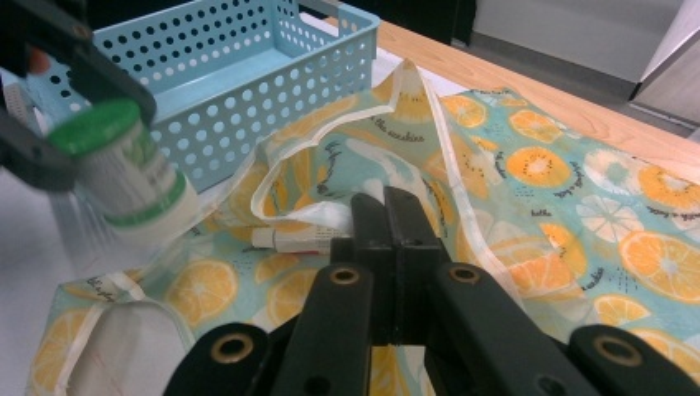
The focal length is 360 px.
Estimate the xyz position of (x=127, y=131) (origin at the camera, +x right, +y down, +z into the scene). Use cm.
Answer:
(-9.4, -2.8, 15.1)

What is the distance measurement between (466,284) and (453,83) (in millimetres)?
376

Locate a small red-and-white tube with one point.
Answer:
[293,240]

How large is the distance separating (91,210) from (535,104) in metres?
0.450

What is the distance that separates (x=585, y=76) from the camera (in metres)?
1.482

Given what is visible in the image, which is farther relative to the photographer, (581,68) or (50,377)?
(581,68)

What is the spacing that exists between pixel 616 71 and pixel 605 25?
0.601 ft

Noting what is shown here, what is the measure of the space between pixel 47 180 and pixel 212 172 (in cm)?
17.1

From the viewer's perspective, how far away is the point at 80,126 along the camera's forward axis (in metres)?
0.146

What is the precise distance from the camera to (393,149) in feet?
0.542

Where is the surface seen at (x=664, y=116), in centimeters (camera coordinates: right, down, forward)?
(117.3, -30.3, 132.6)

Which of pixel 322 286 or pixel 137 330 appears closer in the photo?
pixel 322 286

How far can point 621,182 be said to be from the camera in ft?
0.886

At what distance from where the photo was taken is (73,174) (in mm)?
136

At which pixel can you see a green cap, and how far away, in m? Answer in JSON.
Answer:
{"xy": [96, 127], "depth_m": 0.146}

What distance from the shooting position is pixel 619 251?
0.783ft

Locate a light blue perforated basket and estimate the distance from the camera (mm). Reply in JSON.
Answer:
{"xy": [223, 91], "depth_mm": 264}

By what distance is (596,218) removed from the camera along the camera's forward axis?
256 millimetres

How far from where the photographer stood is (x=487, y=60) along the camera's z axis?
5.717 feet

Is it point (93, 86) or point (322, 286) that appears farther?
point (93, 86)
